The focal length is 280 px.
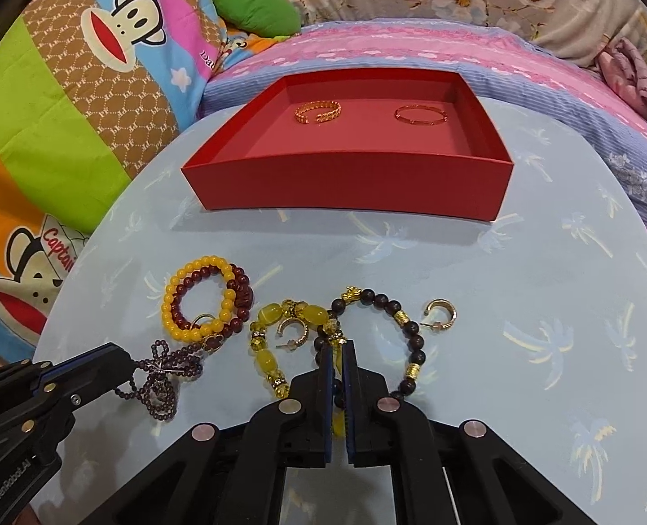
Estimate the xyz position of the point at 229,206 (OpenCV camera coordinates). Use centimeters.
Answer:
(-8.0, -4.8, 22.4)

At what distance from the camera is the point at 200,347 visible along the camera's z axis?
0.148m

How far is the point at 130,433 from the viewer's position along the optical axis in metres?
0.123

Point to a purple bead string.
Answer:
(165, 375)

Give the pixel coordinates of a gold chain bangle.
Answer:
(319, 111)

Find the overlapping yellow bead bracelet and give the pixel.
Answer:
(266, 362)

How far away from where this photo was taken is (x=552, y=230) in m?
0.156

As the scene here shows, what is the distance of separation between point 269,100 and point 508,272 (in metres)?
0.322

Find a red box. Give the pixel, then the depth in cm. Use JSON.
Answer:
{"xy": [347, 185], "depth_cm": 17.9}

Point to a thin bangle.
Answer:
(420, 114)

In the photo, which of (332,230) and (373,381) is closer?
(373,381)

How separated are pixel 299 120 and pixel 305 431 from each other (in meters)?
0.332

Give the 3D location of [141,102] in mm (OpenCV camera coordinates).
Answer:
(-300, -268, 328)

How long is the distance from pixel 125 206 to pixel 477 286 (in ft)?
1.272

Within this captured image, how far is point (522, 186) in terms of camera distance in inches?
7.35

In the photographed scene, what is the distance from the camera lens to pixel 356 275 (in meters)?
0.165

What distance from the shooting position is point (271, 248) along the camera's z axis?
7.54 inches

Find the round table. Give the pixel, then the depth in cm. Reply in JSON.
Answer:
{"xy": [559, 295], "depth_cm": 12.7}

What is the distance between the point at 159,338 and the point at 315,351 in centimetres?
11.3

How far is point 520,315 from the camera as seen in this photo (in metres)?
0.128

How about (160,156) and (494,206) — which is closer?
(494,206)

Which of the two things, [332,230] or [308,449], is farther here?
[332,230]

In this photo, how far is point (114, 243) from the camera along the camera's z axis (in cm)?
24.8
